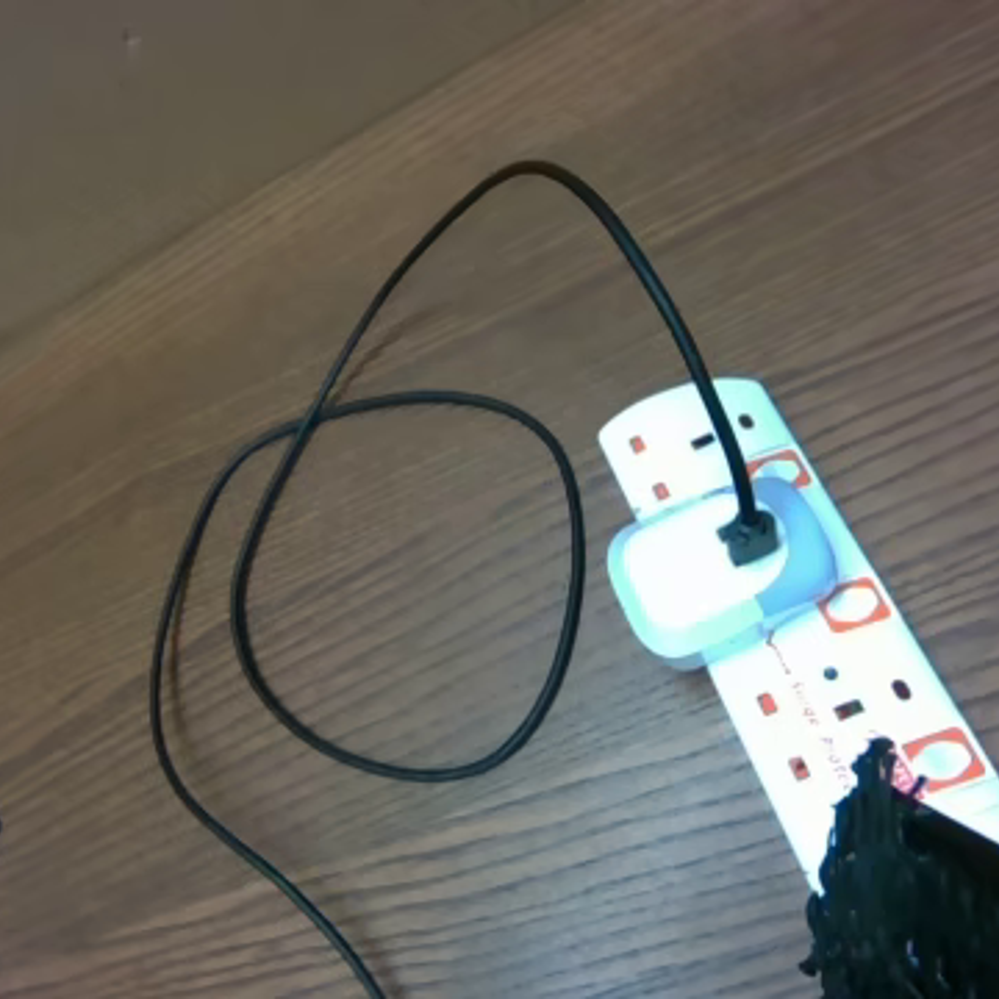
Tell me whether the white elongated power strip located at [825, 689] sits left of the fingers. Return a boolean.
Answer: False
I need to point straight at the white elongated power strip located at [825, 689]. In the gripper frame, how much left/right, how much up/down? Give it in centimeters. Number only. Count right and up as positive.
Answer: (13.9, -11.0)
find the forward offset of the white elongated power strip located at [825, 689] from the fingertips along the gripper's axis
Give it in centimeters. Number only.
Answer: 17.2
